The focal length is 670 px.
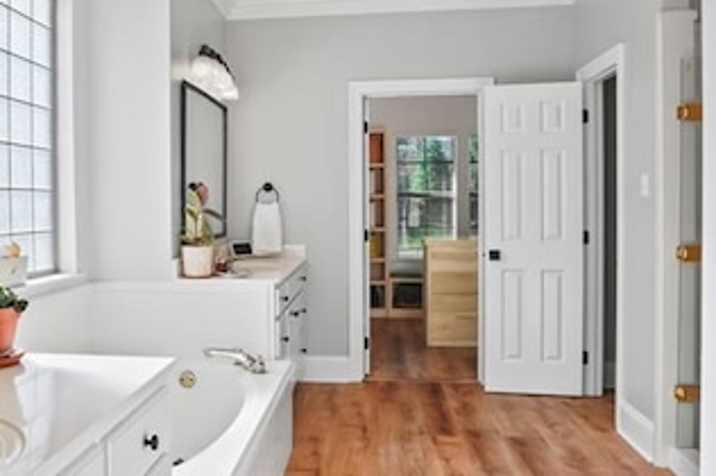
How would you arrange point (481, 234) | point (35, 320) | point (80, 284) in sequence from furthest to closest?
point (481, 234)
point (80, 284)
point (35, 320)

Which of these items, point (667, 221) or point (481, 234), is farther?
point (481, 234)

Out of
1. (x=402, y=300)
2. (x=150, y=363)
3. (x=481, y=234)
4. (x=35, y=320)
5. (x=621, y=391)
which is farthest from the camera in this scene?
(x=402, y=300)

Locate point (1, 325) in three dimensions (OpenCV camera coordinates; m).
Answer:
(-0.79, 0.19, 1.41)

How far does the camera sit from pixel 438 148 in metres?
7.43

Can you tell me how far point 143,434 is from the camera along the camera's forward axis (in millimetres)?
1361

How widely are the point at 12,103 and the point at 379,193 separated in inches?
194

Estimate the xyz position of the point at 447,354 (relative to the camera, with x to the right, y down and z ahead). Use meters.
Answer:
(0.69, 0.92, 5.57)

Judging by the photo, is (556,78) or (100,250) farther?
(556,78)

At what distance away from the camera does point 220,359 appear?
3064mm

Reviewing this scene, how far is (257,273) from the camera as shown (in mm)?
3608

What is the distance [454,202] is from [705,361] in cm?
585

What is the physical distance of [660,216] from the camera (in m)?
3.24

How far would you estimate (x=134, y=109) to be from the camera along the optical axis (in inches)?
126

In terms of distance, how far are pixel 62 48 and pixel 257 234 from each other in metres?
1.85

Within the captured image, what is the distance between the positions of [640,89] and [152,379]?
2.93m

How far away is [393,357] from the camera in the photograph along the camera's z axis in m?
5.41

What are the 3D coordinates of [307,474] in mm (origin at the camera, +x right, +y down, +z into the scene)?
(-242, 1049, 3050)

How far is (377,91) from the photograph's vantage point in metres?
4.59

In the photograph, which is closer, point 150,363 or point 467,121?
point 150,363

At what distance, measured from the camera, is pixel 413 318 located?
7078 millimetres

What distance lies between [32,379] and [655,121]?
9.52 feet

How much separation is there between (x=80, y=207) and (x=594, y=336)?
3.18 metres
